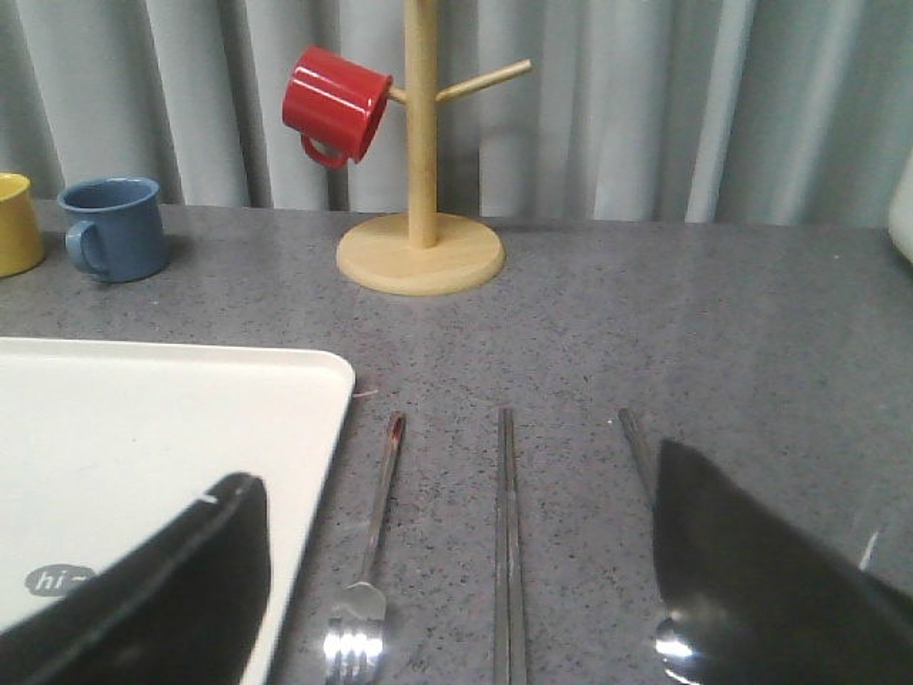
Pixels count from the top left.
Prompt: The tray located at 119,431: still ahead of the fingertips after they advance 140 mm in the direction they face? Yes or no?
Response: yes

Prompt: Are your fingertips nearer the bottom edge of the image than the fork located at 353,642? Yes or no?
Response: no

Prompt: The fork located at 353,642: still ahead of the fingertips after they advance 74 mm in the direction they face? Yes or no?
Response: yes

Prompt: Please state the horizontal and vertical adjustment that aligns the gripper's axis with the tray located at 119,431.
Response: 203 mm to the left, 136 mm down

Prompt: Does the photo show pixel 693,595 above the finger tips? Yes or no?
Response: no

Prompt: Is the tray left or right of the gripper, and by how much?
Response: 203 mm to the left

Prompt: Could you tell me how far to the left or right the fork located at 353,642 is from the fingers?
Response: 47 mm to the left

